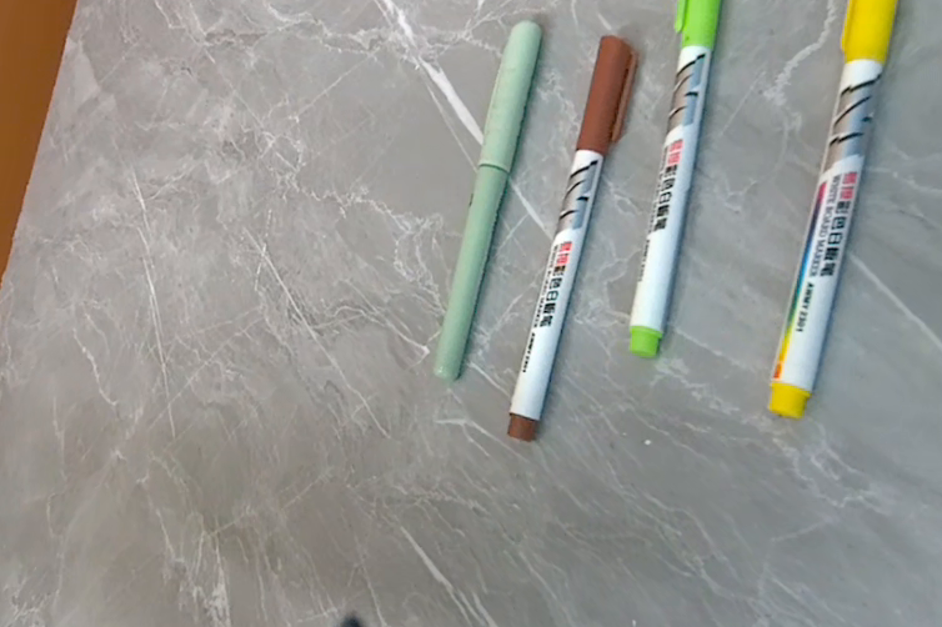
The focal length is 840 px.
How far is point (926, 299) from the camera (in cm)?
23.0
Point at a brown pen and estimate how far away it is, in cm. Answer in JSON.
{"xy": [570, 241], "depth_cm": 30.2}
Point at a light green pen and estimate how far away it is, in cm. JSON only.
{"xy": [676, 148], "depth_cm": 28.2}
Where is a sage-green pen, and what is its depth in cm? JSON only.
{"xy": [489, 197], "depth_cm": 33.6}
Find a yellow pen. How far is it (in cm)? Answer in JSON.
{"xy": [838, 172], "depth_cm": 24.4}
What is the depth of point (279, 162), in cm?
44.9
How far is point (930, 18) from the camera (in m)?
0.25
